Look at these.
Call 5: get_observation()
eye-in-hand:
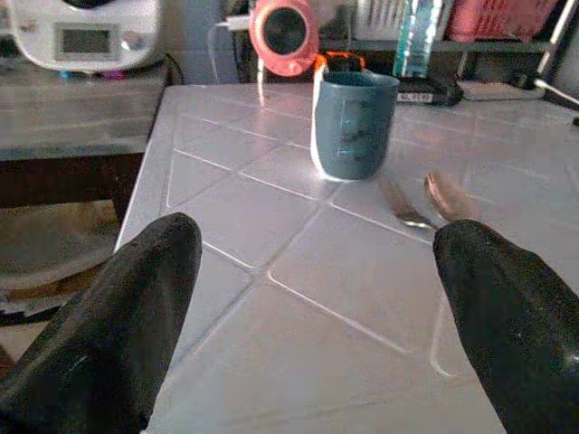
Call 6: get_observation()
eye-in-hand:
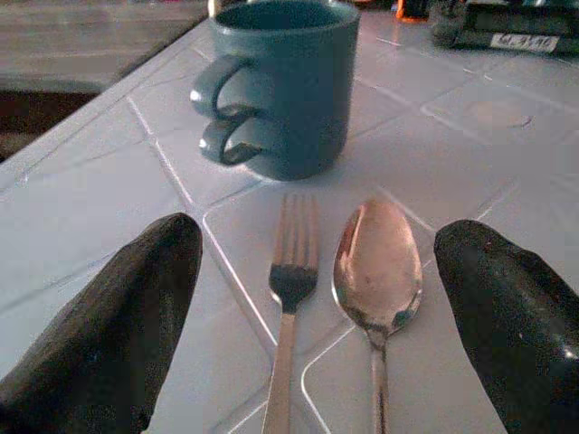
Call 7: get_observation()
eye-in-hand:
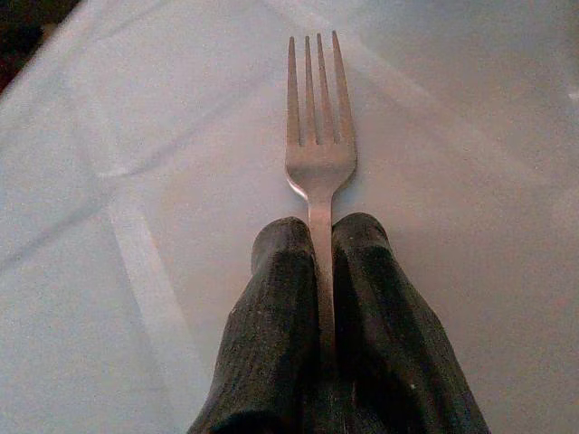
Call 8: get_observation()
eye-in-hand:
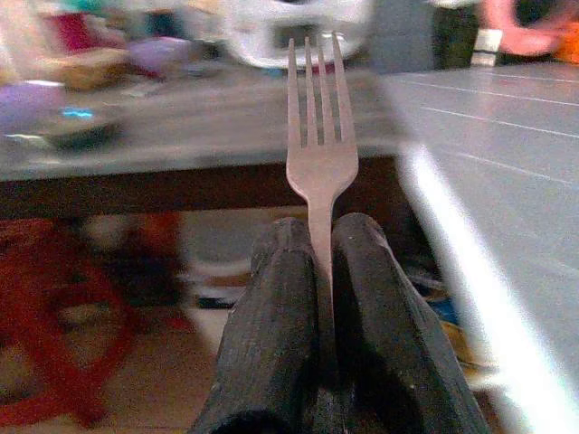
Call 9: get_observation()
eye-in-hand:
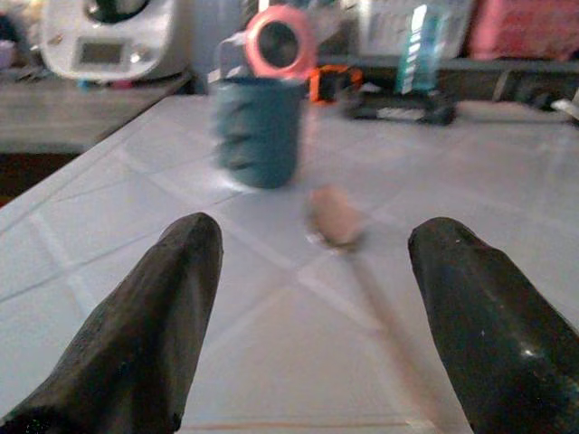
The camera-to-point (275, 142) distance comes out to 305 millimetres.
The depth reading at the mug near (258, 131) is 294 millimetres.
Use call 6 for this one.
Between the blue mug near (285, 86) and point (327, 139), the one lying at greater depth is point (327, 139).
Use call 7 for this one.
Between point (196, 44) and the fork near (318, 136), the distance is 93 millimetres.
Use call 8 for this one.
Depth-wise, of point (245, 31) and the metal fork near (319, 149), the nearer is the metal fork near (319, 149).
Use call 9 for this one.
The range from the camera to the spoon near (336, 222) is 262 millimetres.
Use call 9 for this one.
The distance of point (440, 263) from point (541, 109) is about 714 millimetres.
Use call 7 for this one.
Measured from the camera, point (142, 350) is 98 millimetres away.
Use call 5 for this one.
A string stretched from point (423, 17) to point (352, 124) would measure 541 millimetres.
